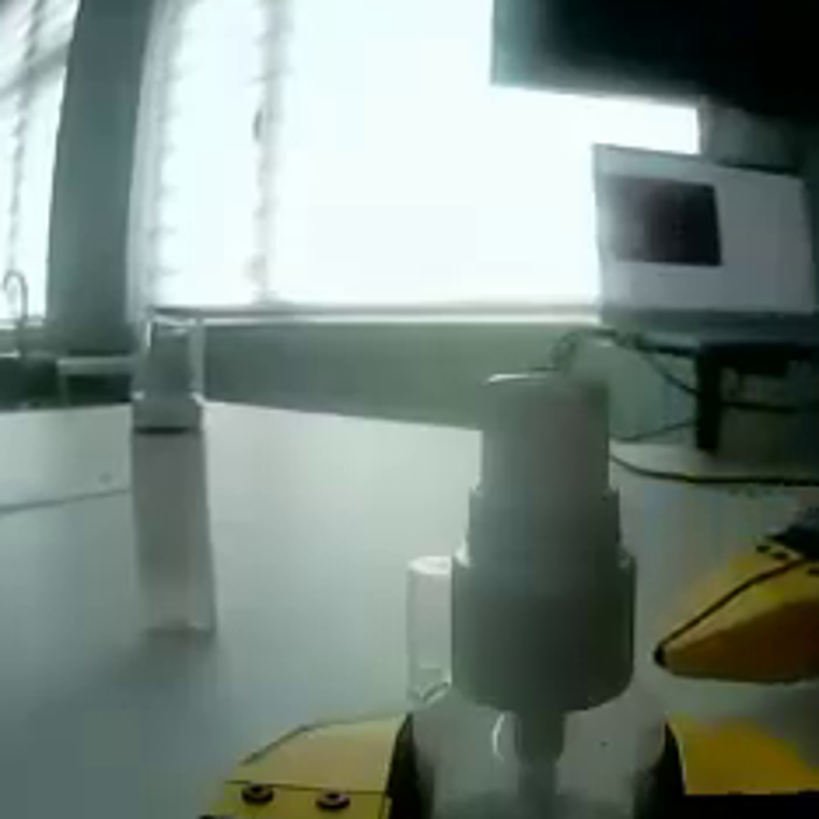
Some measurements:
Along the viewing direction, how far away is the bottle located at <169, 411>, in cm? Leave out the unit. 25.5
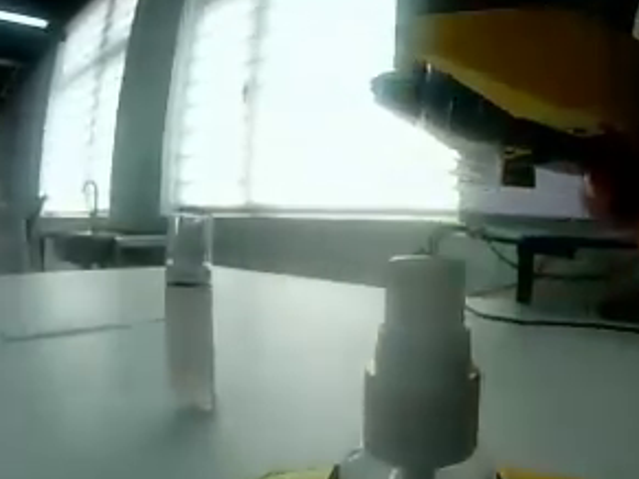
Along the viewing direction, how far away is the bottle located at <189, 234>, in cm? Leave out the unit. 26.1
